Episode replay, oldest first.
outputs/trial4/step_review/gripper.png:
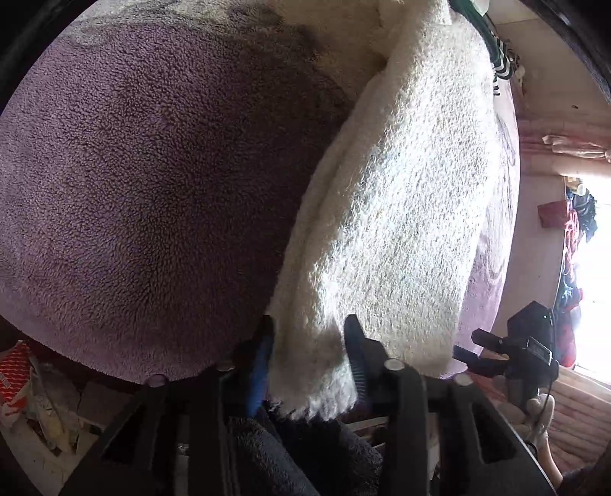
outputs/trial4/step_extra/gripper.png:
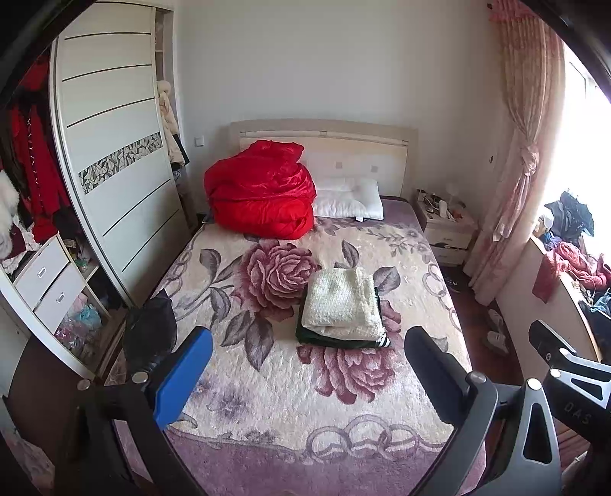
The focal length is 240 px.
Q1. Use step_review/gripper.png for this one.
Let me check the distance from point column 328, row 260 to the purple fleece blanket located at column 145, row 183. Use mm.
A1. The 3D distance between point column 328, row 260 and the purple fleece blanket located at column 145, row 183 comes to 123 millimetres.

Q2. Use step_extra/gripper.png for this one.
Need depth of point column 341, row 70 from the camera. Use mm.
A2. The distance from the camera to point column 341, row 70 is 1226 millimetres.

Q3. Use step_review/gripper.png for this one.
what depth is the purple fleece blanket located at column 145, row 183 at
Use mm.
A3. From where the picture was taken, the purple fleece blanket located at column 145, row 183 is about 117 millimetres away.

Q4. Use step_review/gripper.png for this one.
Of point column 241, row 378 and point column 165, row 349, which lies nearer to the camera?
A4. In the comparison between point column 241, row 378 and point column 165, row 349, the closer to the camera is point column 241, row 378.

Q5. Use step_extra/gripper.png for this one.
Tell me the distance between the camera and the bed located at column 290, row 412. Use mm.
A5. From where the picture was taken, the bed located at column 290, row 412 is about 617 millimetres away.

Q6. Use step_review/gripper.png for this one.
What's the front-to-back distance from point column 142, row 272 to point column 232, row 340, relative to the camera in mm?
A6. Depth-wise, point column 232, row 340 exceeds point column 142, row 272 by 39 millimetres.

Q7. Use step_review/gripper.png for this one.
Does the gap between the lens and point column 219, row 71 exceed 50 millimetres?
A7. Yes.

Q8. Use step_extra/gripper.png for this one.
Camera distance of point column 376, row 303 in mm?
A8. Measured from the camera, point column 376, row 303 is 870 millimetres away.

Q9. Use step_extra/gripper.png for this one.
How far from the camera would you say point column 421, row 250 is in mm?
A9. In camera coordinates, point column 421, row 250 has a depth of 1238 millimetres.

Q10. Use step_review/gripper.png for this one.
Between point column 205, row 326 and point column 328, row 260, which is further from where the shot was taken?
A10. Between point column 328, row 260 and point column 205, row 326, the more distant from the lens is point column 205, row 326.

